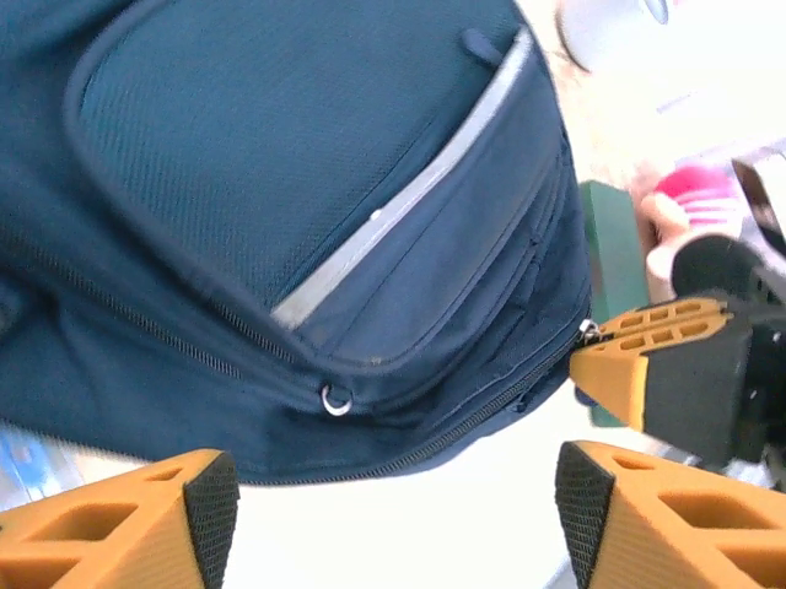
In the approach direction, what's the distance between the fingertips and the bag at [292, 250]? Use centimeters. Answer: 9.0 centimeters
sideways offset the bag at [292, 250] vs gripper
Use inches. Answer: 1.4 inches left
